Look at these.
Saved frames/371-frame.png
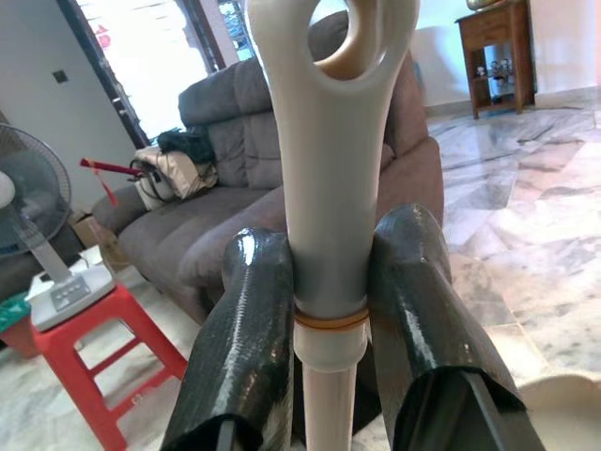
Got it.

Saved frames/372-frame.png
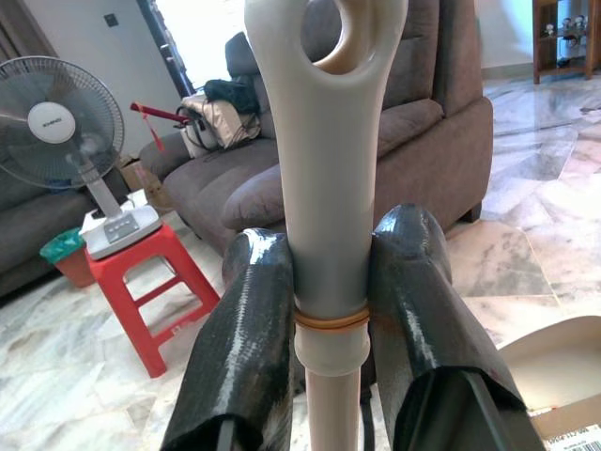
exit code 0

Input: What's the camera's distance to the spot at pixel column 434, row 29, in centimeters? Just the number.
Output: 102.9
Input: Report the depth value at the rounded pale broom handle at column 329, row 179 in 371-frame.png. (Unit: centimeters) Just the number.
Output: 7.5
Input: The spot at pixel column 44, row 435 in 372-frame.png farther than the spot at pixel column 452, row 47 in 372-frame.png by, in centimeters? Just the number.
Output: 16.9
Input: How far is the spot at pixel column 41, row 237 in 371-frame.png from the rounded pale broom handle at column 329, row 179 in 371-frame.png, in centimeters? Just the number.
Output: 123.2
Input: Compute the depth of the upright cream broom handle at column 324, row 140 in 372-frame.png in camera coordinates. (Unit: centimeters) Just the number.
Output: 7.2
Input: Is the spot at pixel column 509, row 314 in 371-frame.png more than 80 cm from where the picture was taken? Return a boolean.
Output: True
